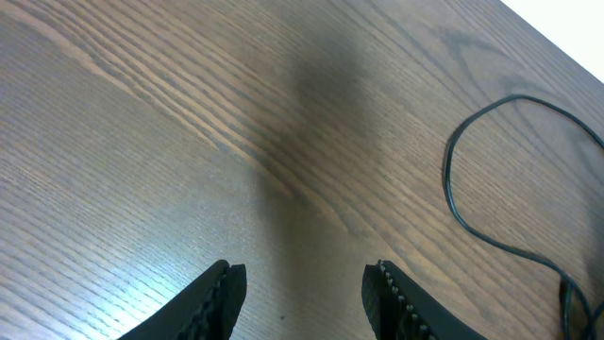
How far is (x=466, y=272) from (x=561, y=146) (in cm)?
20.4

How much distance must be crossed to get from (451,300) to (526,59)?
30.3 cm

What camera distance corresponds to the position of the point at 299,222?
0.892 feet

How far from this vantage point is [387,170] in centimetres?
30.1

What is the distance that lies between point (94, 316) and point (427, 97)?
0.356m

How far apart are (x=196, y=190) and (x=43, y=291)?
12.6 cm

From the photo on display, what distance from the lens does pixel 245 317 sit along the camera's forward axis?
249 millimetres

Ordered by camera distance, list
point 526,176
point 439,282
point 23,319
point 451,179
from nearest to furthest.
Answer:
point 23,319, point 439,282, point 451,179, point 526,176

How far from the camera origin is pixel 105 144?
0.244 m

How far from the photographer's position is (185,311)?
2.47 inches

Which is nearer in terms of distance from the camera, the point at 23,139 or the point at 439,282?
the point at 23,139

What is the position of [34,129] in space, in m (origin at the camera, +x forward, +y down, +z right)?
(0.233, -0.031, -0.208)

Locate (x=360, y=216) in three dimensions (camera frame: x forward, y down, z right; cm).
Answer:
(28.7, 4.3, 5.2)

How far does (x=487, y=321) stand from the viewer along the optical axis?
302mm

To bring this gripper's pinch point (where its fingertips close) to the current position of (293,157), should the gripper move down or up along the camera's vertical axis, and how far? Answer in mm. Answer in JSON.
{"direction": "up", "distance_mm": 46}

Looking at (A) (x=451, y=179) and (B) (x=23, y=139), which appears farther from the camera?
(A) (x=451, y=179)

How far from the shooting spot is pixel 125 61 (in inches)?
10.14

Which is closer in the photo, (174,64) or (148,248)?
(148,248)

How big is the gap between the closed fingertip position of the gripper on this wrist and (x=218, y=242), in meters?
0.175

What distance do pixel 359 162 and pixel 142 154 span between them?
0.624 ft

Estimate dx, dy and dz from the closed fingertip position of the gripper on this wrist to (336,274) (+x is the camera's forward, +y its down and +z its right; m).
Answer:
(0.177, 0.059, 0.029)

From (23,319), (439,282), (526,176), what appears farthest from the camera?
(526,176)

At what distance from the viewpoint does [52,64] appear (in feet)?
0.799

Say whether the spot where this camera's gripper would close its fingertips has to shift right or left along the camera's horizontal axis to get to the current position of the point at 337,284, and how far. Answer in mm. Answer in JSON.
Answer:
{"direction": "right", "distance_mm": 30}

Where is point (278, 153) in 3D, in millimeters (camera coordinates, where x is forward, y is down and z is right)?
(277, -15, -23)

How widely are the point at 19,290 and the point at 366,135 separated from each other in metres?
0.302

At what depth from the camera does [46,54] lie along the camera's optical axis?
244mm
